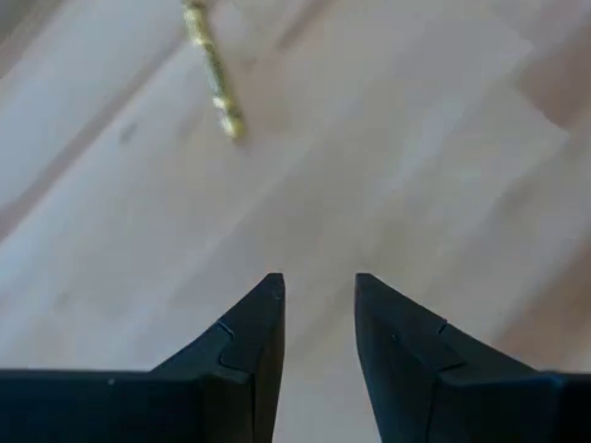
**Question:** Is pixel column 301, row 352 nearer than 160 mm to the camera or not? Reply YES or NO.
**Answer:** NO

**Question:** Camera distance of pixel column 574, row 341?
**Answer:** approx. 208 mm

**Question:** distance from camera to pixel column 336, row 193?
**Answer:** approx. 211 mm

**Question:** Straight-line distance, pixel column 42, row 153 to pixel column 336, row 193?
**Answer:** approx. 161 mm

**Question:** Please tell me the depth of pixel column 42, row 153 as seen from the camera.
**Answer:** approx. 213 mm

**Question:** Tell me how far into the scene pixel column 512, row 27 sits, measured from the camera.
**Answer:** approx. 211 mm

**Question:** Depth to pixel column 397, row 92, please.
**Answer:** approx. 211 mm

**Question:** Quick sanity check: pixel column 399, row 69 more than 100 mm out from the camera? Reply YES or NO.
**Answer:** YES

